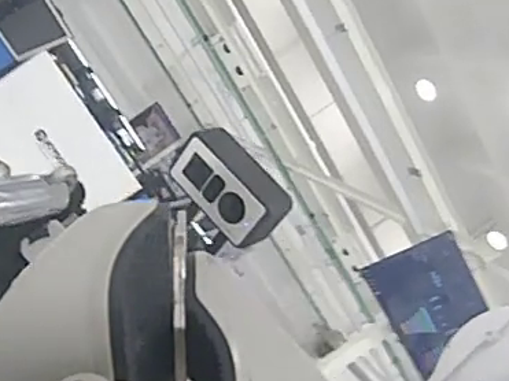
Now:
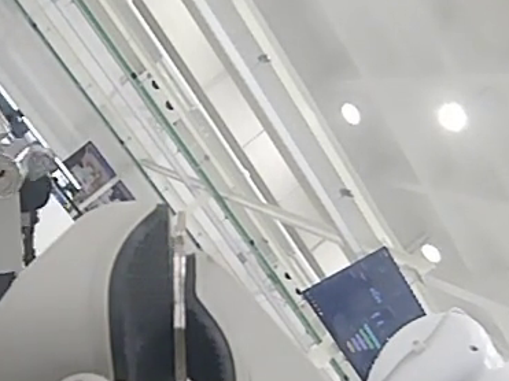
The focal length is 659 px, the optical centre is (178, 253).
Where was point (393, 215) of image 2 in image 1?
[460, 198]
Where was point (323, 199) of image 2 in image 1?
[389, 176]
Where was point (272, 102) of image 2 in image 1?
[345, 73]
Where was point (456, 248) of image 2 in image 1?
out of view
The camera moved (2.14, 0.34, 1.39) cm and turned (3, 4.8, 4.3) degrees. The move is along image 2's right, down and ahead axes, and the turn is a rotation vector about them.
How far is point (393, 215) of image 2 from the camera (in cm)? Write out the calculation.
In image 1: (460, 198)
Lens distortion: small
With the camera's turn undone = (460, 198) rotated by (-3, -4.8, -4.3) degrees = (393, 216)
Disparity in y = 216 - 215 = 1 px, too small to triangulate
Depth by eye ~ 644.1 cm
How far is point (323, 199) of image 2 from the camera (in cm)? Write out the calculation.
In image 1: (389, 176)
Lens distortion: small
With the camera's turn undone = (389, 176) rotated by (-3, -4.8, -4.3) degrees = (324, 199)
Disparity in x = 324 - 323 = 1 px, too small to triangulate
Depth by eye ~ 651.2 cm
